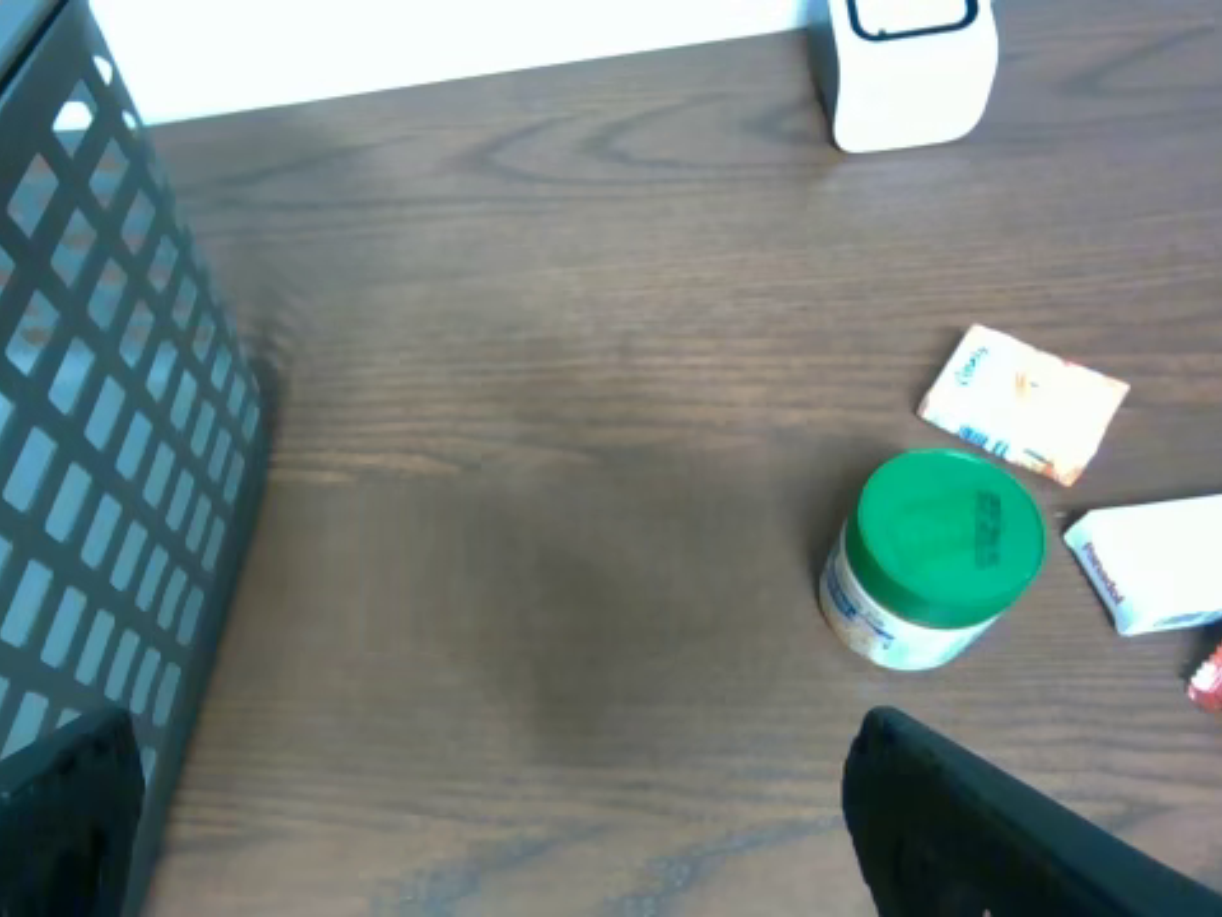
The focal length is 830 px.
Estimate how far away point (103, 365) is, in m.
0.293
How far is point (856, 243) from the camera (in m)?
0.485
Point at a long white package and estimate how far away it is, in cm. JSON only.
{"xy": [1179, 559], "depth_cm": 34.6}
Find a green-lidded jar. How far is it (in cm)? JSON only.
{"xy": [935, 559], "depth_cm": 30.4}
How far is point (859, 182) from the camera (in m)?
0.508
